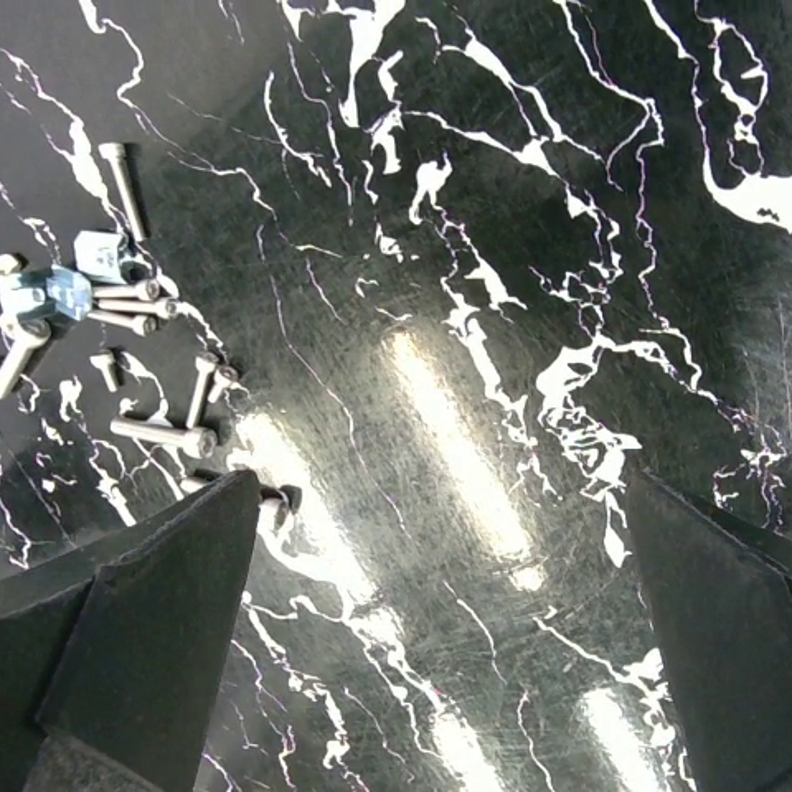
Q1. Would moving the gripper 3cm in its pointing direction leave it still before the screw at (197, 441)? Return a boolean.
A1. true

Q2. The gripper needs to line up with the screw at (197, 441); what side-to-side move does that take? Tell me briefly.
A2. Something like 9.8cm left.

